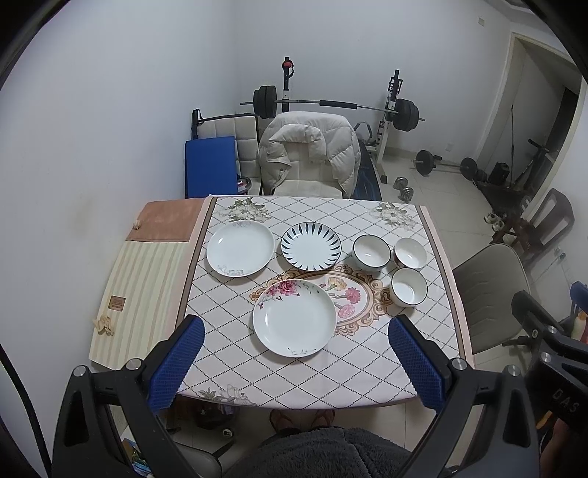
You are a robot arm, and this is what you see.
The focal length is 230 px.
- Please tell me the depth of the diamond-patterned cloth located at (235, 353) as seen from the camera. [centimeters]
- The depth is 48.7 cm.
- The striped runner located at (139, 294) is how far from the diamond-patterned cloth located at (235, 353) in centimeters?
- My estimate is 36.4 cm.
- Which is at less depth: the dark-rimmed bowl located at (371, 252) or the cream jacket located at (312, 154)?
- It's the dark-rimmed bowl.
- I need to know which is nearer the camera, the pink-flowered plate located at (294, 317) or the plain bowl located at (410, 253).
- The pink-flowered plate is closer.
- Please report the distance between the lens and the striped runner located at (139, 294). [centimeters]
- Depth: 56.7 cm.
